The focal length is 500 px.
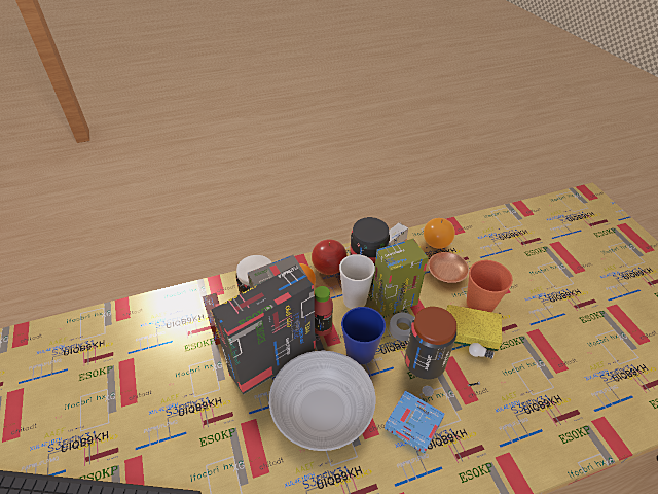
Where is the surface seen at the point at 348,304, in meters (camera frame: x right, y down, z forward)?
(0.042, 0.125, 1.087)

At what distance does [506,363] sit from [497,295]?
0.449ft

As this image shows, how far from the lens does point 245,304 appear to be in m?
0.84

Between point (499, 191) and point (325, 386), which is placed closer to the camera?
point (325, 386)

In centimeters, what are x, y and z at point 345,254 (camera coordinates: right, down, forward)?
(3.9, 1.8, 113.3)

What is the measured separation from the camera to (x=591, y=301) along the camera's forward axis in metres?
1.11

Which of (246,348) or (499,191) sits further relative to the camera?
(499,191)

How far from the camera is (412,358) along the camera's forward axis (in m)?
0.95

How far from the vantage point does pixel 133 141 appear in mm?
2577

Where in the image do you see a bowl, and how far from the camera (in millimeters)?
(448,267), 1176 millimeters

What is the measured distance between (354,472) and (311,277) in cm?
40.4

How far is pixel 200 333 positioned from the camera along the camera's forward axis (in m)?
1.05

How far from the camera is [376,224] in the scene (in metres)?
1.07

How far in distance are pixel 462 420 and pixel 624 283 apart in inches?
21.50

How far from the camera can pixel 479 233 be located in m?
1.26

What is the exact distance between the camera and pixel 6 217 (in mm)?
2178

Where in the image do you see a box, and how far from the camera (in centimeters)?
(414,421), 89.2 centimeters

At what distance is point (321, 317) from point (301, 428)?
0.21 metres
